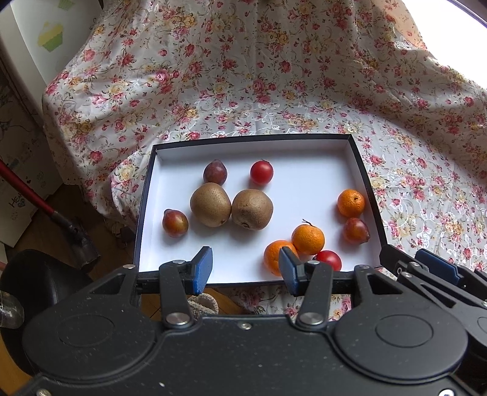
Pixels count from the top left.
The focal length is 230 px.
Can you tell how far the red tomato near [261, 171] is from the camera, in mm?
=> about 320 millimeters
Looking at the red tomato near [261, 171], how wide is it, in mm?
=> about 33 millimeters
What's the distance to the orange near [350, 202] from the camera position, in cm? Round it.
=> about 29 centimeters
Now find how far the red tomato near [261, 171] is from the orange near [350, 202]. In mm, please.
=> about 133 millimeters
